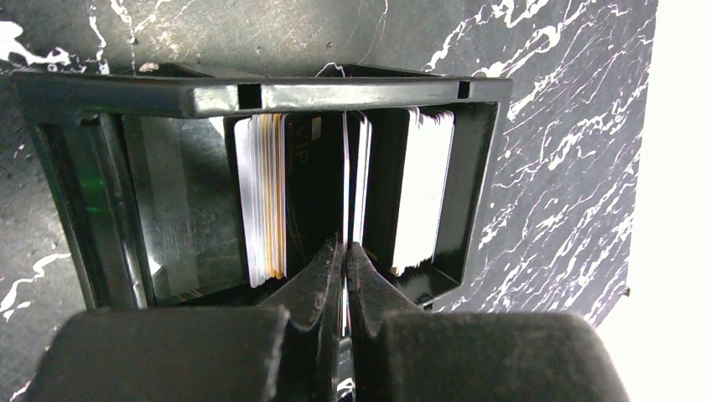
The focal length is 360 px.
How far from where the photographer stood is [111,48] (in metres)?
0.14

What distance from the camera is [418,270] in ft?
0.68

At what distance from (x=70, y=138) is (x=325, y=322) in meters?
0.10

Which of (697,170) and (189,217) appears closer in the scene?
(189,217)

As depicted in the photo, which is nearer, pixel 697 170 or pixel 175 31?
pixel 175 31

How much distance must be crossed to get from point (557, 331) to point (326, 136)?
0.17 metres

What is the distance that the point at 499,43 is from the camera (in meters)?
0.26

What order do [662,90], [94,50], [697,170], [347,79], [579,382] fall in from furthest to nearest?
[697,170], [662,90], [94,50], [347,79], [579,382]

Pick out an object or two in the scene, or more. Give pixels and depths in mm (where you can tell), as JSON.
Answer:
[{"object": "black open-topped box", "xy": [335, 92], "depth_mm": 115}, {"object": "thin card", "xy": [345, 184]}]

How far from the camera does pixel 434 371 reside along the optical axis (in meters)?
0.03

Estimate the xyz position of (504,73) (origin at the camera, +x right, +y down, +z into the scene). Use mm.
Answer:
(120, -102, 279)

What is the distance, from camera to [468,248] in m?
0.20

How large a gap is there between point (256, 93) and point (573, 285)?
1.982ft

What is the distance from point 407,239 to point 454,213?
1.14 inches

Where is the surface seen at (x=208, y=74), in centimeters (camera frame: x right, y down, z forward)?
(-5.2, -4.8, 13.3)

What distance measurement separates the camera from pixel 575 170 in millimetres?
410

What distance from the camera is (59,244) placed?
15.5 cm

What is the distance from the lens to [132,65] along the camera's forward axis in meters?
0.15
